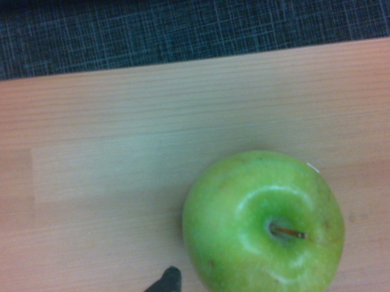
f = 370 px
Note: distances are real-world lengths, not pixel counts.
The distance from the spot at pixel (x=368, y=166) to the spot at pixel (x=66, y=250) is seventeen centimetres.
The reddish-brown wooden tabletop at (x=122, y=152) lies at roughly twenty centimetres from the camera.
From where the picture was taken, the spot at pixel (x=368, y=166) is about twenty centimetres away.
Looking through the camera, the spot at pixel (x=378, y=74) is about twenty centimetres away.
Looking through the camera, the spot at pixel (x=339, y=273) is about twenty centimetres away.
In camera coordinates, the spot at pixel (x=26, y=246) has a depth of twenty centimetres.
